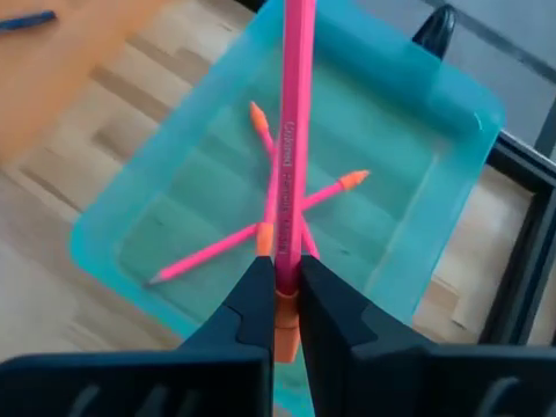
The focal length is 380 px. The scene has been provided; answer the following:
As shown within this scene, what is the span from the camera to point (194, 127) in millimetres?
281

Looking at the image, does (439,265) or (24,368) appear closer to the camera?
(24,368)

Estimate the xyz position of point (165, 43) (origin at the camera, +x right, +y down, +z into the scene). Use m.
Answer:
(-0.097, -0.141, 0.315)

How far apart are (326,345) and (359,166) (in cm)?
26.4

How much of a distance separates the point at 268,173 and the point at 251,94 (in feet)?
0.235

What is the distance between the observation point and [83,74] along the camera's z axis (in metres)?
0.290

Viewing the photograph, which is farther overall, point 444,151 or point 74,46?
point 444,151

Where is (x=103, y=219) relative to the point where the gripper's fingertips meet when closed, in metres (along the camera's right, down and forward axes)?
(-0.112, -0.012, 0.117)

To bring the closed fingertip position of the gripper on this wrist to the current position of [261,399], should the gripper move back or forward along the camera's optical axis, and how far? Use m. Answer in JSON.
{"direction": "back", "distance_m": 0.073}

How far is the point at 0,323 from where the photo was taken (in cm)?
23.0

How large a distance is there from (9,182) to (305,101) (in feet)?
0.845

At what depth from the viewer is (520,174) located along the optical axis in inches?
13.51

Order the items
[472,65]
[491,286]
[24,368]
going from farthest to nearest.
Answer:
[472,65]
[491,286]
[24,368]

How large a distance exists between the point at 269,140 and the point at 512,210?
0.224m

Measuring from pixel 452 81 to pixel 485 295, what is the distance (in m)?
0.172

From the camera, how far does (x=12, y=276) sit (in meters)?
0.239

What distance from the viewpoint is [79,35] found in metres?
0.297

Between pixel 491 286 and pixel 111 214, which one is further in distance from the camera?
pixel 491 286

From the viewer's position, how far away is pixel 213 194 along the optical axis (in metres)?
0.286

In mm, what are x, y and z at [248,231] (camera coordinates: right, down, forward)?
(-22, 17, 281)

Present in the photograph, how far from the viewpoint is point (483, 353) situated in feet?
0.120

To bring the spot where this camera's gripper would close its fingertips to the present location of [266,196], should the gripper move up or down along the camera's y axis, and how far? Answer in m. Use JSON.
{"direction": "up", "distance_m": 0.028}

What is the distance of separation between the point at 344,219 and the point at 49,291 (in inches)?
8.69

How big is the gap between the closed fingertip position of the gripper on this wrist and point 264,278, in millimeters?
22

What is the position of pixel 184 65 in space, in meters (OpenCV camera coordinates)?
(-0.079, -0.121, 0.313)

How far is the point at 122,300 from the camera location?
251mm

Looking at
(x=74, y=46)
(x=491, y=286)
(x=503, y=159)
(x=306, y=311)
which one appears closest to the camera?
(x=306, y=311)
